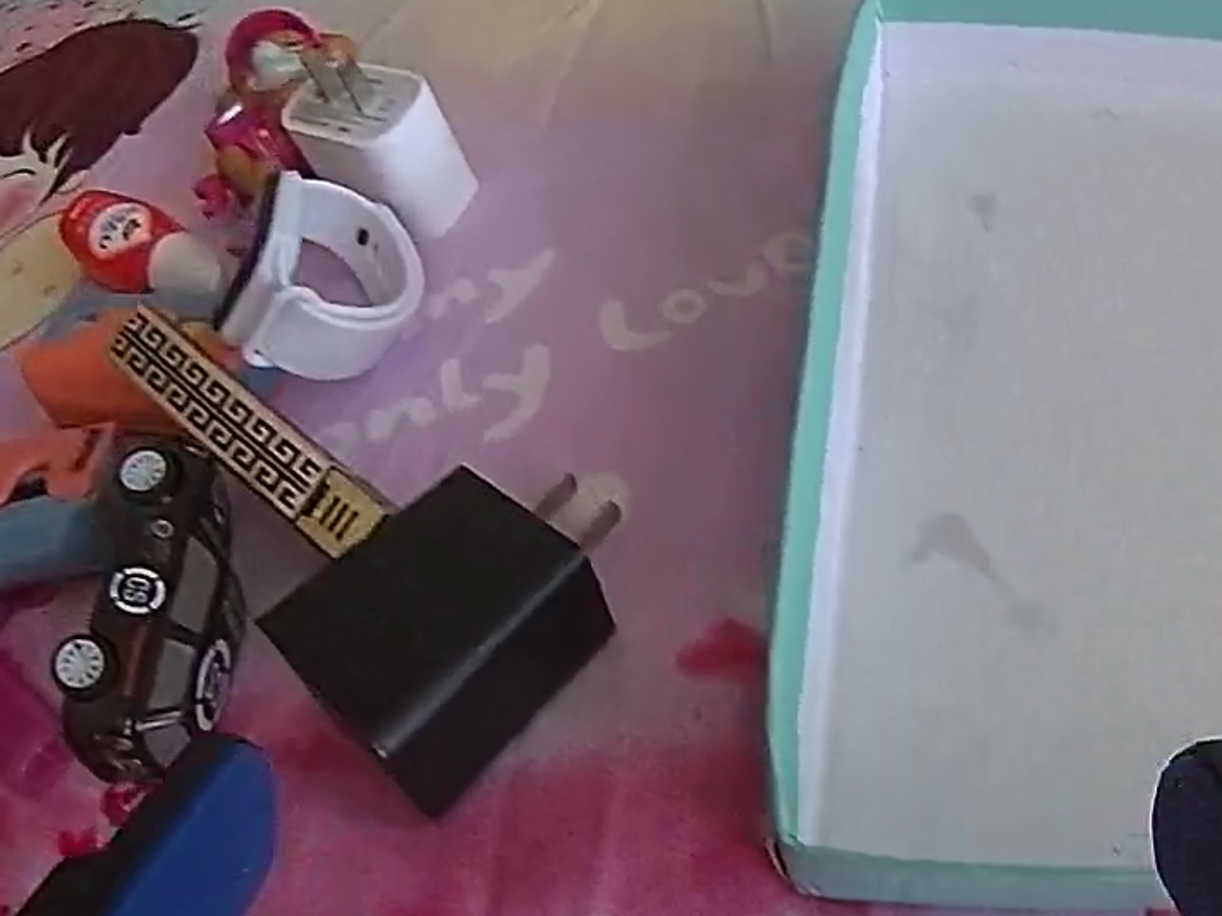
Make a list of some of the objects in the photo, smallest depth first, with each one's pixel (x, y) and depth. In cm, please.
- black toy car: [152, 669]; 17.5 cm
- white smartwatch: [272, 318]; 21.9 cm
- white charger plug: [380, 133]; 25.4 cm
- red toy figurine: [248, 138]; 28.8 cm

